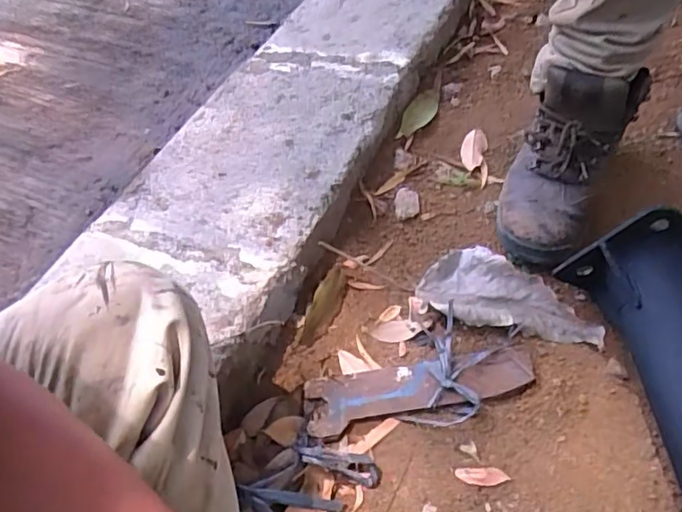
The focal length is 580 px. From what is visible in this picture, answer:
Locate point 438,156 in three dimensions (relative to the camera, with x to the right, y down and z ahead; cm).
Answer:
(13.5, -13.7, 80.0)

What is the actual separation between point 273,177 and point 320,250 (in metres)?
0.11

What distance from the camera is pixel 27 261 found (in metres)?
0.74

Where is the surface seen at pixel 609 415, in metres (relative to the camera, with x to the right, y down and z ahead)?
(0.278, 0.165, 0.601)

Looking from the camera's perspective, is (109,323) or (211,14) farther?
(211,14)

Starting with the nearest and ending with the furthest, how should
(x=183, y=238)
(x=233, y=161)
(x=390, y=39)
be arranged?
(x=183, y=238) → (x=233, y=161) → (x=390, y=39)

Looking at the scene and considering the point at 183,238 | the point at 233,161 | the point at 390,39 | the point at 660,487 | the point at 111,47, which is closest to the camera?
the point at 660,487

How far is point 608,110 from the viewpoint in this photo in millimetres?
616

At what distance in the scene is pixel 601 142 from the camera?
0.64 meters

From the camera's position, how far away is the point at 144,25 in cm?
108.4

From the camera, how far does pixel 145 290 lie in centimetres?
42.3

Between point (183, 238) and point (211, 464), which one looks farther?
point (183, 238)

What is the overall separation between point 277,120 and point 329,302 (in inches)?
10.87

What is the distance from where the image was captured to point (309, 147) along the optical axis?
2.440ft

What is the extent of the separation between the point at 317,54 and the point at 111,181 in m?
0.35

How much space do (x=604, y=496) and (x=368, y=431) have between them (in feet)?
0.78

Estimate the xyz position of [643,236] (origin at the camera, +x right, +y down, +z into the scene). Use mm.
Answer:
(296, -19, 569)

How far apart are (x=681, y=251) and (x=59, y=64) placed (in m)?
0.99

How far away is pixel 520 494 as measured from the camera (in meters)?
0.56

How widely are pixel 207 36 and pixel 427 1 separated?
0.39 m

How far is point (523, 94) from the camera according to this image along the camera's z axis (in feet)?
2.85

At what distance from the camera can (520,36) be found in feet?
3.19

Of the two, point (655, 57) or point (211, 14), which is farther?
point (211, 14)
